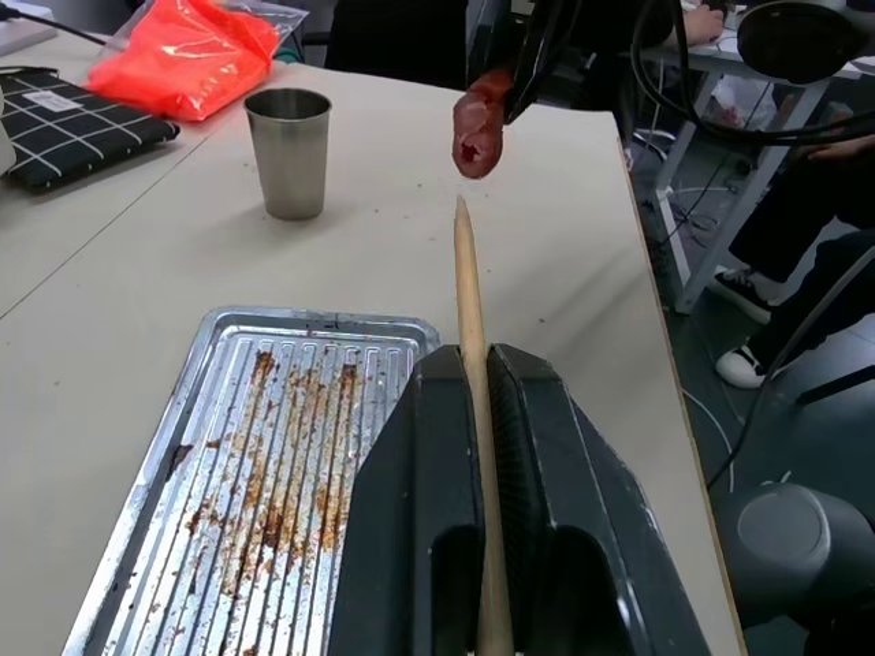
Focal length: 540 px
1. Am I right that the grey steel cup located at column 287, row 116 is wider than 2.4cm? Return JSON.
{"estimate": true}
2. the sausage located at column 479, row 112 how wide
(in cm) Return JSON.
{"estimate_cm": 1.6}
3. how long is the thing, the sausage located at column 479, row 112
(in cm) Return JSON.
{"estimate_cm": 3.8}
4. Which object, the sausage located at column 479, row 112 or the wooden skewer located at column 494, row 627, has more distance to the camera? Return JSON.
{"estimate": "sausage"}
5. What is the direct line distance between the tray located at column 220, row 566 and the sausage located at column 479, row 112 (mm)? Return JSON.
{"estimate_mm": 198}
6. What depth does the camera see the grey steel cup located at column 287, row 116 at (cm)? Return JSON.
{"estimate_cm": 41.4}
